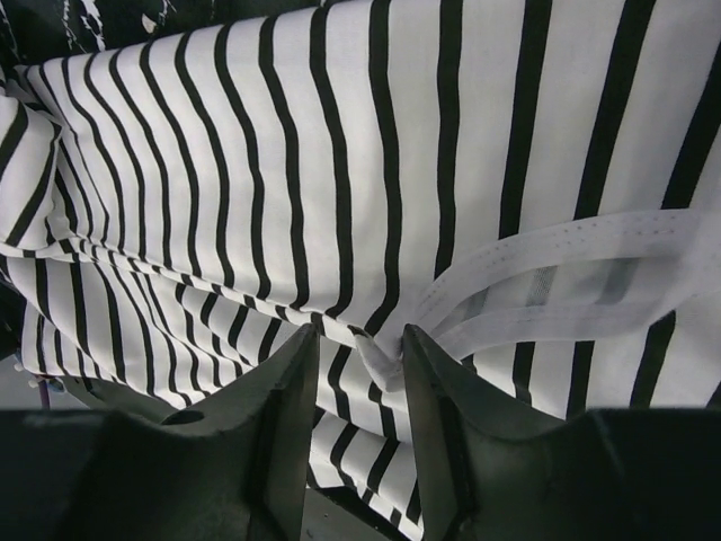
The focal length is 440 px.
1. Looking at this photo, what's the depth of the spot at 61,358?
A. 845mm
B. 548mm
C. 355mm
C
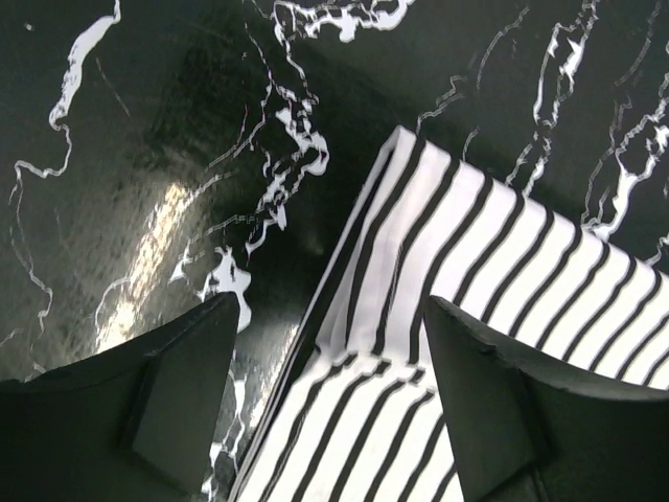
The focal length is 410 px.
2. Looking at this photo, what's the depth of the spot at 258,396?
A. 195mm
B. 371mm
A
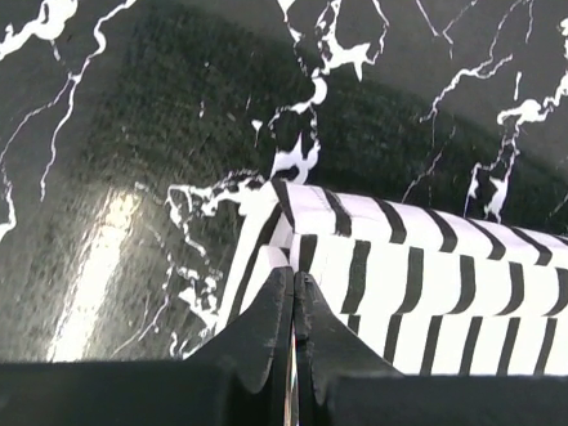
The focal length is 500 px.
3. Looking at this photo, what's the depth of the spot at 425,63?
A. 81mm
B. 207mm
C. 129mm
B
